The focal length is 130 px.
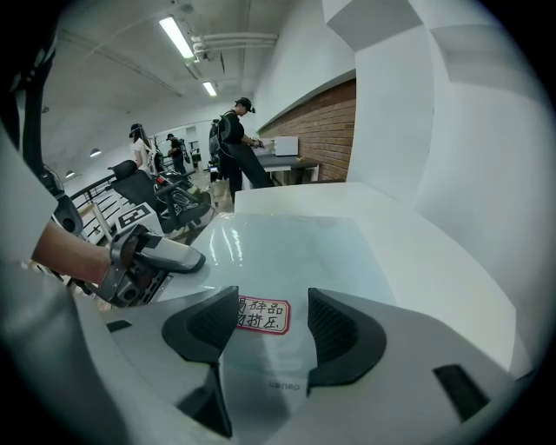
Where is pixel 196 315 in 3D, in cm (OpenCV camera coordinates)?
(-4.1, 4.8, 5.5)

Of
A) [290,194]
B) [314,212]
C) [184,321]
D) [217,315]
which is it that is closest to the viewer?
[184,321]

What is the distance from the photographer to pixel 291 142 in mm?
1594

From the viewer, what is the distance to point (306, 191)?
47.1 centimetres

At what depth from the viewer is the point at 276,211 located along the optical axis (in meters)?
0.35

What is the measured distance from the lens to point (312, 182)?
695 mm

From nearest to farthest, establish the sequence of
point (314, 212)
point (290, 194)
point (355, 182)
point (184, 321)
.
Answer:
point (184, 321), point (314, 212), point (290, 194), point (355, 182)

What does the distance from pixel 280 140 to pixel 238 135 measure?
1.04 m

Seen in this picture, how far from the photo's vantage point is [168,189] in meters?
0.81

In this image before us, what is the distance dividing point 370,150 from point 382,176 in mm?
142

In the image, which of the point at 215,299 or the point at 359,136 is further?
the point at 359,136

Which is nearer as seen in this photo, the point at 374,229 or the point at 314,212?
the point at 374,229

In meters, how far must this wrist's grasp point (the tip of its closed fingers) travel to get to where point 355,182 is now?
0.68

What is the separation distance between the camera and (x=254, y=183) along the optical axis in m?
0.82

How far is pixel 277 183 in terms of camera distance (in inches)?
118.16

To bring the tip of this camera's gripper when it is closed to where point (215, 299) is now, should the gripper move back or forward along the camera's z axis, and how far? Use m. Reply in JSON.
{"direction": "back", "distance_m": 0.032}

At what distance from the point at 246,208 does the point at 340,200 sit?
30.2cm

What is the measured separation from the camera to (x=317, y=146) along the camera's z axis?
1237 mm

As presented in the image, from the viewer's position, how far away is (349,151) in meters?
0.84

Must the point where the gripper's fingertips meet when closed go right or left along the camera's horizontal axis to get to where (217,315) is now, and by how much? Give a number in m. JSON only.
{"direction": "left", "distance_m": 0.030}

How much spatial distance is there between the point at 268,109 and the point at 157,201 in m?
2.69

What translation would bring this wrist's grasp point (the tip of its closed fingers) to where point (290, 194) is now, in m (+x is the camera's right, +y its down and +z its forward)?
(0.062, -0.154, 0.342)

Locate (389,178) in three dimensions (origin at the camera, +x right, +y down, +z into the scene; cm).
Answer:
(47.9, -18.6, 43.0)

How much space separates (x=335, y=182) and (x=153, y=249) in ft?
2.50

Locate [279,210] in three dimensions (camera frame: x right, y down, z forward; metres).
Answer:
(0.012, -0.034, 0.353)

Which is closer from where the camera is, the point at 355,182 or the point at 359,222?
the point at 359,222

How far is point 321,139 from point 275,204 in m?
1.18
